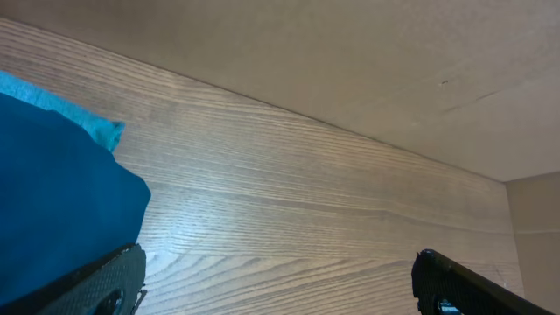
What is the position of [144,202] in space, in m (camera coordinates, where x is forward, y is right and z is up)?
(0.283, -0.137, -0.044)

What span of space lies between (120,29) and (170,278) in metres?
0.314

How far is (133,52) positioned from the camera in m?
0.381

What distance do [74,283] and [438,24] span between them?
14.97 inches

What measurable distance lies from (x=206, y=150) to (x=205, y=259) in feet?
0.506

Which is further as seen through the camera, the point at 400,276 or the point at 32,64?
the point at 400,276

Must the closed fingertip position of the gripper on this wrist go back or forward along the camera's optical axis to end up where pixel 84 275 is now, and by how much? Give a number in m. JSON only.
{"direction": "back", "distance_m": 0.027}

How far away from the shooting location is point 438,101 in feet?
1.567

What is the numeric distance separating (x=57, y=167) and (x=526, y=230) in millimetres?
1225

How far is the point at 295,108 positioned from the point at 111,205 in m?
0.348

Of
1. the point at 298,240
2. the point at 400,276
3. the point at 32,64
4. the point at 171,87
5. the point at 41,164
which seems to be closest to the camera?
the point at 41,164

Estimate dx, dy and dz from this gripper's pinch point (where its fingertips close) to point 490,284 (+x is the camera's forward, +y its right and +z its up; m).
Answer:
(-0.028, 0.051, 0.003)

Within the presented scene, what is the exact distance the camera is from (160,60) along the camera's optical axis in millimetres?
396

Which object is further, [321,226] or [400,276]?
[400,276]

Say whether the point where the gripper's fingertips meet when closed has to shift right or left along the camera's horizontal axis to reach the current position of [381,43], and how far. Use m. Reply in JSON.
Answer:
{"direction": "right", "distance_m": 0.123}

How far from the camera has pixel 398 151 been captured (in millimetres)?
686

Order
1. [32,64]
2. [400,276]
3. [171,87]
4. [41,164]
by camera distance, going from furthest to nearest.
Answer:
[400,276] > [171,87] > [32,64] > [41,164]

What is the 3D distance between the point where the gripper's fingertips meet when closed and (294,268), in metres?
0.395

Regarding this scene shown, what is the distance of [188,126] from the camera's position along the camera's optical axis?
417mm

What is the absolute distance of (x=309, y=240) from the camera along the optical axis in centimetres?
49.0

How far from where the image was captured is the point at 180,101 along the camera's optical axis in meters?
0.419

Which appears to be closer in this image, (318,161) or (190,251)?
(190,251)

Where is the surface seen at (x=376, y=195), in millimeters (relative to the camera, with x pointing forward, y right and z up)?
(608, 204, -79)

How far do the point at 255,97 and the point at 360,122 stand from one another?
220 millimetres

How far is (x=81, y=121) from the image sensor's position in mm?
285

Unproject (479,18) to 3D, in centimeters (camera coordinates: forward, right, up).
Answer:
(30.5, 21.6, 15.2)

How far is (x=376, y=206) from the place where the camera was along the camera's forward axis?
0.602 m
